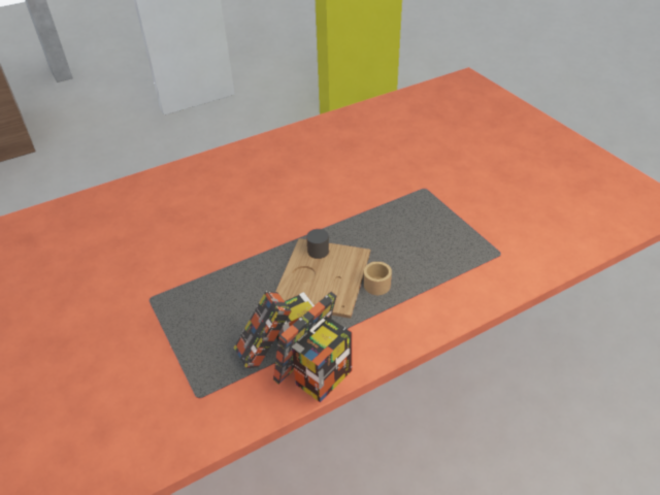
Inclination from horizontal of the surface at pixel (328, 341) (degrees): 0
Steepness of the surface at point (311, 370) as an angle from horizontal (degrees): 90
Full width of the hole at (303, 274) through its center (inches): 1.7
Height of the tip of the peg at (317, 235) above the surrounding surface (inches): 1.6
